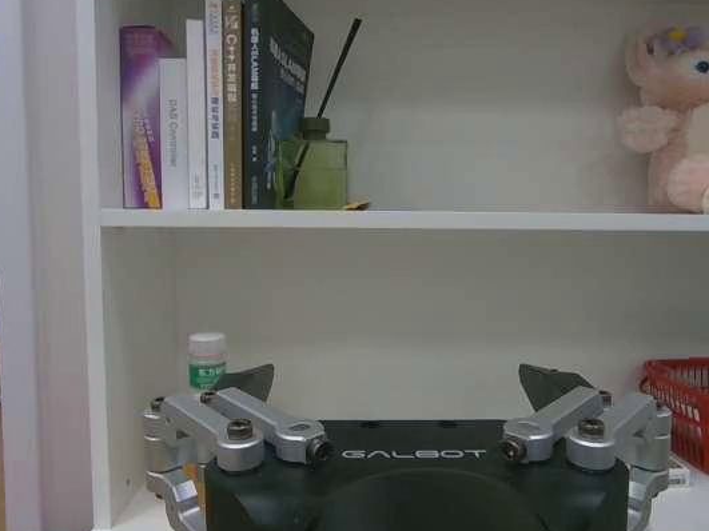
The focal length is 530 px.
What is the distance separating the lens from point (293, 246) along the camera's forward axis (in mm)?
793

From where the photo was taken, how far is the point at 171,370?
2.562ft

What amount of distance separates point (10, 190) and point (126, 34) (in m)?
0.343

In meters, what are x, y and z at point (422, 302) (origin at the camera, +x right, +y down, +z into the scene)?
(0.105, 0.056, 0.807)

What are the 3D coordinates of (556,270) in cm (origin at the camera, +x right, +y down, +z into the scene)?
(31.4, 0.7, 80.8)

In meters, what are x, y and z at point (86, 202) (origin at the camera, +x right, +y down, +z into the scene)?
(-0.244, -0.058, 0.484)

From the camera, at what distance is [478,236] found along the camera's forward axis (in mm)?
794

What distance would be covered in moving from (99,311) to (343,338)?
0.363 meters

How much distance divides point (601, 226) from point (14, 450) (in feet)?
2.837

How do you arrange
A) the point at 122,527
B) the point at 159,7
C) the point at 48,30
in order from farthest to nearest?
the point at 48,30 > the point at 159,7 > the point at 122,527

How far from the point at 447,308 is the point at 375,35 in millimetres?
424

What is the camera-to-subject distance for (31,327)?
0.791 meters

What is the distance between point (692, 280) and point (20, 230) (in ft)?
3.373

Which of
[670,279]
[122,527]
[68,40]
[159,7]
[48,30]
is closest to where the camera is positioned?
[122,527]

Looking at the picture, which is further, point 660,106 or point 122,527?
point 660,106

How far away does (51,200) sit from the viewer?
782 millimetres

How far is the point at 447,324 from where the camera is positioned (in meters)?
0.812

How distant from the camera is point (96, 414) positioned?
22.12 inches

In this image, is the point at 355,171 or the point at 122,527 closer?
the point at 122,527

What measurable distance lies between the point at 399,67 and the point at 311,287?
354 mm

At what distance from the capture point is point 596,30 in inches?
30.33

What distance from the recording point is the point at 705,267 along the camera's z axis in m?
0.815

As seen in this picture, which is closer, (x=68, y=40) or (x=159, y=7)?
(x=68, y=40)
